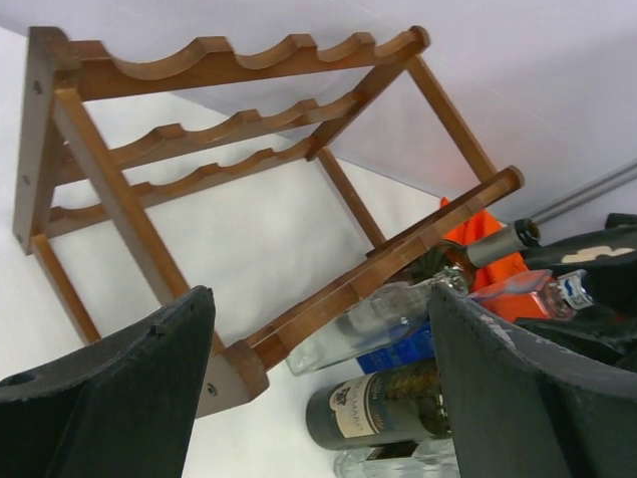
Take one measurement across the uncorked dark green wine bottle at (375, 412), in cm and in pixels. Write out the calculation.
Actual span ≈ 6.7 cm
Endpoints: (367, 375), (382, 444)
Span in the image = √((382 - 367)² + (444 - 375)²) = 71 px
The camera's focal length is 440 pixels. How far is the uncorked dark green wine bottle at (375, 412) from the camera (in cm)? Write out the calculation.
Depth = focal length · actual span / span in the image = 440 · 6.7 / 71 = 41.5 cm
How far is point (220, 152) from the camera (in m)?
0.61
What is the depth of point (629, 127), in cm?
75.7
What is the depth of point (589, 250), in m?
0.75
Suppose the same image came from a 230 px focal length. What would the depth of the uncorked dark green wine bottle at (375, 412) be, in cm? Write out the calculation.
Depth = focal length · actual span / span in the image = 230 · 6.7 / 71 = 21.7 cm
